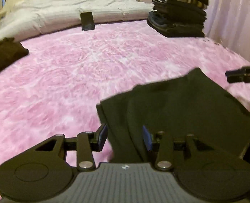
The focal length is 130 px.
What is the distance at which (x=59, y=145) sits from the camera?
77 millimetres

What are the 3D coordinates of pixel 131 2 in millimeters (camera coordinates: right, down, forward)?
(55, -880, 963)

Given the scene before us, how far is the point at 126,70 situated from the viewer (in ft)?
1.28

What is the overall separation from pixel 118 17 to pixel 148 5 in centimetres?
35.8

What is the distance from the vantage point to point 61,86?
0.32 m

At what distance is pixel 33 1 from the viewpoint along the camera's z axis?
2.586ft

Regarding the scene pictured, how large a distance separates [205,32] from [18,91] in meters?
1.69

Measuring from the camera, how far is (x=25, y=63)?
0.40m

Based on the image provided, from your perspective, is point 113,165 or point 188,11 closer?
point 113,165

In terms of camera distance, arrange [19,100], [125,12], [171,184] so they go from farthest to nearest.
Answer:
[125,12], [19,100], [171,184]

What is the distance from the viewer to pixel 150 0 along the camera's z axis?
1.83m

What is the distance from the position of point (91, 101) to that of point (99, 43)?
1.158ft

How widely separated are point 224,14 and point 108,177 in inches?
63.89

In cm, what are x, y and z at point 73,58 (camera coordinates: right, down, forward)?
(-18.0, -14.8, 42.8)

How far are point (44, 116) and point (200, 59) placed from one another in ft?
1.93

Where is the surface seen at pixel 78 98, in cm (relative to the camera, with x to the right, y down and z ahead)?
(-10.5, -0.6, 29.2)

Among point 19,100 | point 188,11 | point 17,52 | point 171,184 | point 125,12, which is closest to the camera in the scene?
point 171,184

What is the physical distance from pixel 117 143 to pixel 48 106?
0.18 metres

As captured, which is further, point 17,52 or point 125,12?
point 125,12

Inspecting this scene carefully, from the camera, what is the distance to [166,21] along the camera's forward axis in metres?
0.64

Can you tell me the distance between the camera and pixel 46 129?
8.74 inches

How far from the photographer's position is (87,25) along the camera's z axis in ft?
2.20

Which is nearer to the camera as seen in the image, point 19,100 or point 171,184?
point 171,184
